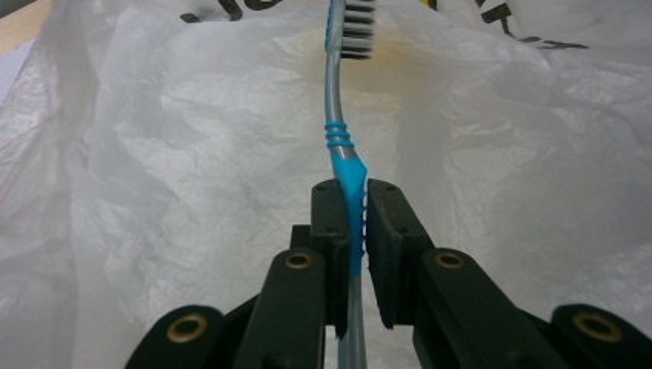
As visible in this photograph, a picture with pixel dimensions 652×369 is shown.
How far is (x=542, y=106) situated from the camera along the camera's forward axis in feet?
0.79

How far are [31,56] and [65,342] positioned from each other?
0.24 metres

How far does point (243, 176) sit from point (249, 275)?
0.07 metres

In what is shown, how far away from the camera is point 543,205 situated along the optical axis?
7.96 inches

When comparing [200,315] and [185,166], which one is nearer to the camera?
[200,315]

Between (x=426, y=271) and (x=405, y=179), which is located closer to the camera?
(x=426, y=271)

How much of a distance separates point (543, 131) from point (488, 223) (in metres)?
0.09

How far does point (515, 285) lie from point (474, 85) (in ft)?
0.48

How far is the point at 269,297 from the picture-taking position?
2.37 inches

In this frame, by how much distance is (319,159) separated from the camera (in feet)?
0.72

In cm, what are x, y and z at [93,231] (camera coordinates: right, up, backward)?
(-13.9, -2.8, -19.8)

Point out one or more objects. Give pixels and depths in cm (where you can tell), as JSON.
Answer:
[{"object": "crumpled clear plastic bag", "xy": [154, 192]}, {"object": "toothbrush", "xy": [343, 165], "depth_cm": 9.3}]

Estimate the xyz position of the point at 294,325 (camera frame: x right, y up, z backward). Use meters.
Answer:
(-0.005, -0.023, -0.054)

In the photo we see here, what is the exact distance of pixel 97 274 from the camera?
18.6 cm

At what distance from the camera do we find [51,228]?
0.20m

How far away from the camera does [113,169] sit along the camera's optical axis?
0.718 ft

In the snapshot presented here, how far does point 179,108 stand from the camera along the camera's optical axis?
243mm

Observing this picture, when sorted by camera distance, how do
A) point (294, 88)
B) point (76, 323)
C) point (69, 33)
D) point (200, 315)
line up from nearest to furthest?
point (200, 315)
point (76, 323)
point (294, 88)
point (69, 33)
